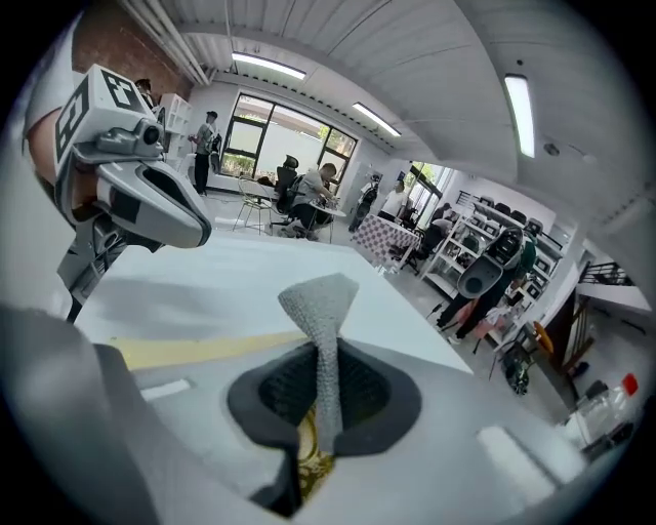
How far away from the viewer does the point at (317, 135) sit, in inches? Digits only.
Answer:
150.2
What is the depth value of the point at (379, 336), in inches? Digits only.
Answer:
10.2
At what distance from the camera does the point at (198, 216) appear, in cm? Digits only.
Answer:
9.9
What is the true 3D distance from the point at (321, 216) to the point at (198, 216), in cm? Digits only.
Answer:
226.6
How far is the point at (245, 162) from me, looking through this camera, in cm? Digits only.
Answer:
351.2
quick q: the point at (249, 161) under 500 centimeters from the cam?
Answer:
Yes.
